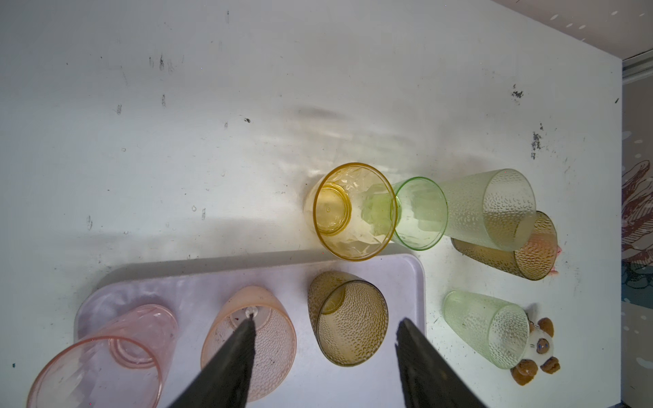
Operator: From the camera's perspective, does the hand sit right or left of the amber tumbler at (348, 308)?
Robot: left
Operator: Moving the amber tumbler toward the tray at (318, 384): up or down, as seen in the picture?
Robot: down
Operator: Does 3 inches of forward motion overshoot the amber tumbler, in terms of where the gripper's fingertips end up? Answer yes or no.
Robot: No.
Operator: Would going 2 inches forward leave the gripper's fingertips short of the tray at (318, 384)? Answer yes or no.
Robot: Yes.
